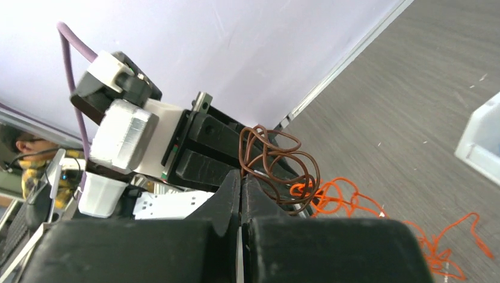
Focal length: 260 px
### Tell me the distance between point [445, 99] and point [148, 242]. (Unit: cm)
About 49.6cm, straight-line.

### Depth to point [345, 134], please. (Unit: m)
Close to 0.514m.

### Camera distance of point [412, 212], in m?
It's roughly 0.367m from the lens.

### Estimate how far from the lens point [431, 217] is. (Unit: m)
Point [431, 217] sits about 0.348m away.

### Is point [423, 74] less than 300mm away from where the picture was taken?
no

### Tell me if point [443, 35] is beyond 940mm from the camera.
no

